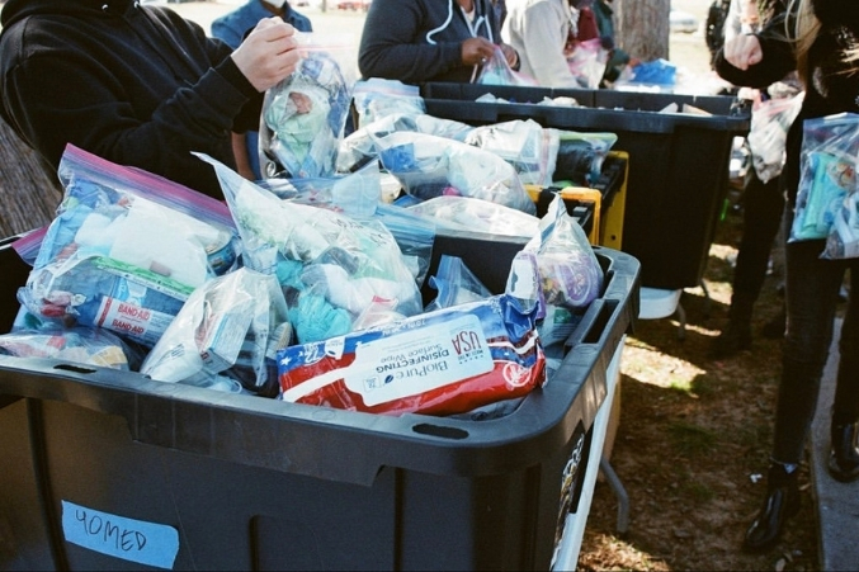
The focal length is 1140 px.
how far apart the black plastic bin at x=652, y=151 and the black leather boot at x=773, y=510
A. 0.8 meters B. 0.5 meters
A
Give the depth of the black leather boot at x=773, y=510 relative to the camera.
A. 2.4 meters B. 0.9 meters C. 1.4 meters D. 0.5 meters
A
